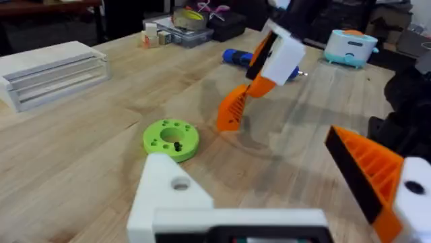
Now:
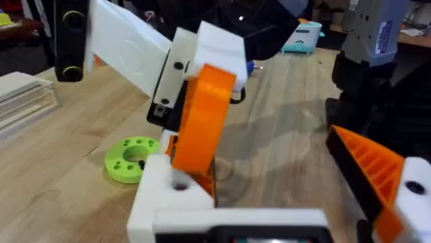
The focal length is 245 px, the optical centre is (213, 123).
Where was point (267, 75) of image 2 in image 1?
[310, 82]
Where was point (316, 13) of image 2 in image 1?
[370, 28]
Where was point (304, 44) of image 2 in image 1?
[354, 58]
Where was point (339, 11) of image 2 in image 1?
[396, 30]
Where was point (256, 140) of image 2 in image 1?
[290, 145]
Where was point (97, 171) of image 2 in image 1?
[134, 144]
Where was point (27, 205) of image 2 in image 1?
[70, 162]
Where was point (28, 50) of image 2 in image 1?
[82, 25]
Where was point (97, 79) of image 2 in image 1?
[144, 59]
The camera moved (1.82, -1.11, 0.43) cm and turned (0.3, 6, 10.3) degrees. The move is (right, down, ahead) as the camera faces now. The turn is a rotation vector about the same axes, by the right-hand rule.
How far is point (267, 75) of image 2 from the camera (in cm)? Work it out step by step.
Same point in image 1: (310, 82)
Lens distortion: small
Without the rotation = (310, 82) rotated by (-0.3, -6, -10.3) degrees = (273, 71)
Parallax in x = 273 - 267 = 6 px, too small to triangulate
Depth by eye ≈ 67.7 cm
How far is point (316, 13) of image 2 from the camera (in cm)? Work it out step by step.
Same point in image 1: (370, 28)
Lens distortion: small
Without the rotation = (370, 28) rotated by (-0.3, -6, -10.3) degrees = (318, 12)
Parallax in x = 318 - 316 = 2 px, too small to triangulate
Depth by eye ≈ 197.2 cm
